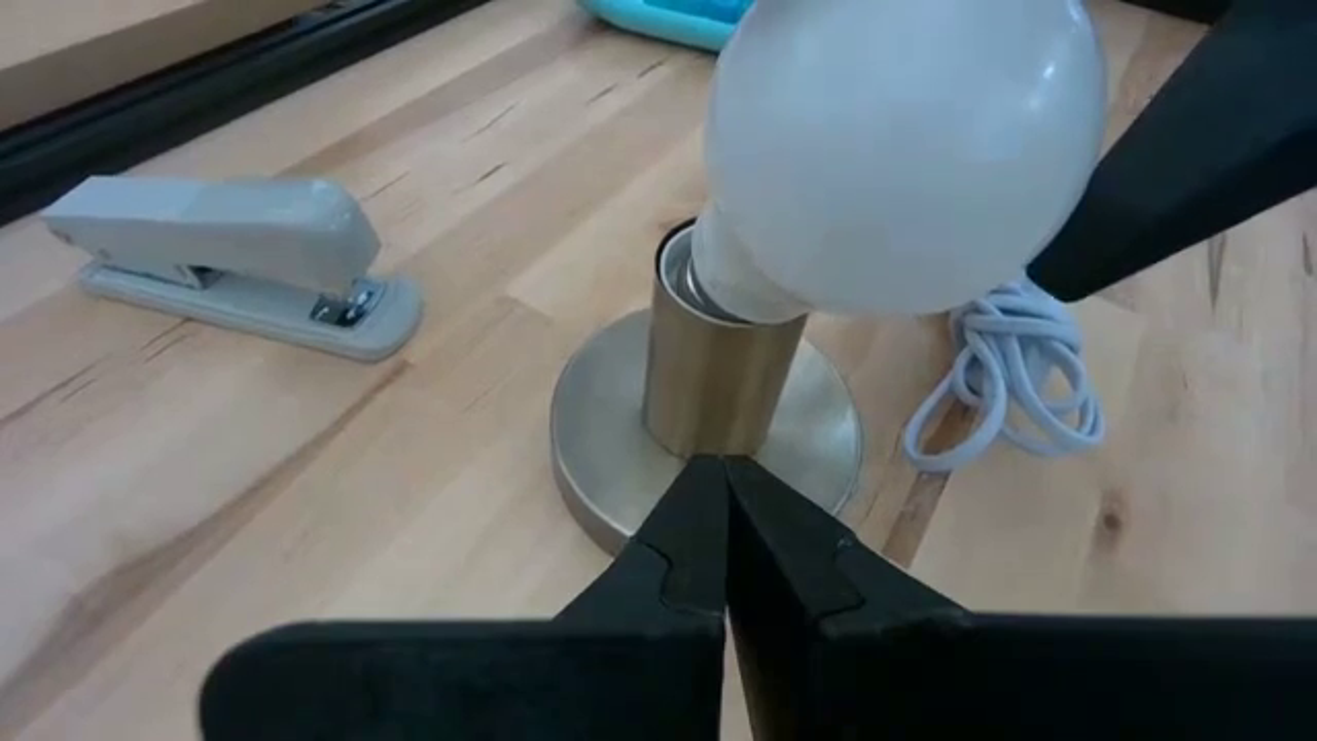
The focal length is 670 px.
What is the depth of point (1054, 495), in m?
0.212
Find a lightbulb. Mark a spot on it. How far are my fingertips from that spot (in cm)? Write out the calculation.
Where the fingertips would meet: pixel (725, 493), depth ~ 11.0 cm
Lightbulb: pixel (902, 130), depth ~ 10.1 cm
Ahead = object depth - fingertip depth = 10.1 - 11.0 = -0.9 cm
Right of the fingertips ~ 2.6 cm
Down from the fingertips ~ -5.6 cm
Distance = sqrt(ahead**2 + right**2 + down**2) = sqrt((-0.9)**2 + 2.6**2 + (-5.6)**2) = 6.2 cm
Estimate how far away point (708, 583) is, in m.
0.065
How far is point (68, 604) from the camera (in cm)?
17.0
